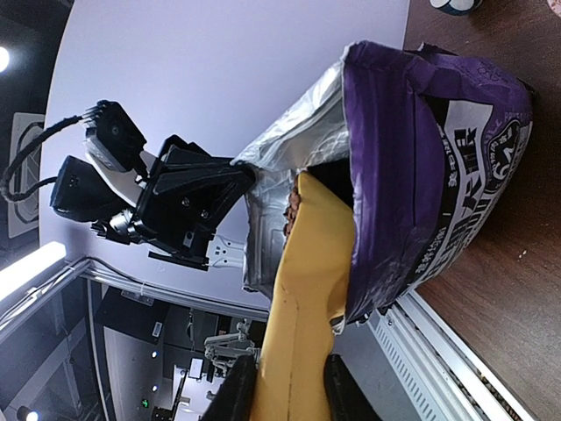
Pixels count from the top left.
| camera-to-point 142,277 distance | 30in |
| camera-to-point 340,384 distance | 3in |
| camera-to-point 87,288 distance | 125in |
| camera-to-point 362,210 distance | 5in |
| camera-to-point 128,138 distance | 8in |
| camera-to-point 51,95 distance | 24in |
